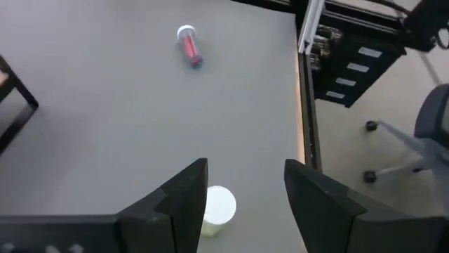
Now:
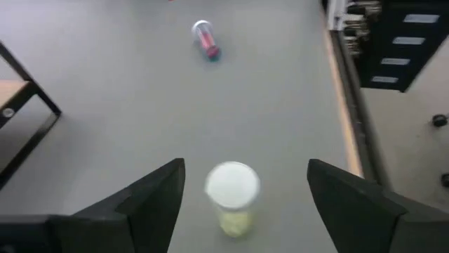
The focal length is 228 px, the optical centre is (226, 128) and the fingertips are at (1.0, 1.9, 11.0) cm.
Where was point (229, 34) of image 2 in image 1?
[211, 41]
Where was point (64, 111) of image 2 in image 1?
[41, 103]
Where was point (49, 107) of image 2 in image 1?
[24, 98]
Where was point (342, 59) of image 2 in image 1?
[304, 77]
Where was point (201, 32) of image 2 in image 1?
[186, 38]
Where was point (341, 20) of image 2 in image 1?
[309, 45]
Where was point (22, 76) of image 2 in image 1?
[0, 67]
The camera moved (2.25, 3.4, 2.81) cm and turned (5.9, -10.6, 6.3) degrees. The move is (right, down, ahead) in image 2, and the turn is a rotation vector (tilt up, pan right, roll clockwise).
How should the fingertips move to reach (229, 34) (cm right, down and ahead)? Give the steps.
In image 1: (211, 41)
Lens distortion: small
Without the rotation = (211, 41) rotated by (-5.9, 10.6, -6.3) degrees = (245, 67)
Shift in y = 67 - 34 = 33 px
Pixels from centre = 67 - 128 = -61 px
Depth = (focal length × move down - pixels from centre × move ahead) / shift = (228 × 3.4 - (-61) × 2.81) / 33 = (775.2 - (-171.41)) / 33 = 946.61 / 33 = 28.7 cm
Right of the camera = (x - centre x) × depth / focal length = (229 - 226) × 28.7 / 228 = 0.4 cm
Down from the camera = (y - centre y) × depth / focal length = (34 - 128) × 28.7 / 228 = -11.8 cm
Offset = (right, down, depth) - fingertips = (0.4, -11.8, 28.7) - (1.0, 1.9, 11.0) = (-0.6, -13.7, 17.7) cm
Would closing now pinch that exact spot? no
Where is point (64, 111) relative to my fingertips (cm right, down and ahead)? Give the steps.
In image 1: (41, 103)
Lens distortion: small
Without the rotation = (41, 103) rotated by (-5.9, 10.6, -6.3) degrees = (102, 144)
Shift in x = 102 - 64 = 38 px
Pixels from centre = 102 - 226 = -124 px
Depth = (focal length × move right - pixels from centre × move ahead) / shift = (228 × 2.25 - (-124) × 2.81) / 38 = (513 - (-348.44)) / 38 = 861.44 / 38 = 22.7 cm
Right of the camera ≈ -16.4 cm
Down from the camera ≈ -1.7 cm
Offset = (right, down, depth) - fingertips = (-16.4, -1.7, 22.7) - (1.0, 1.9, 11.0) = (-17.4, -3.6, 11.7) cm
Would closing now pinch that exact spot? no
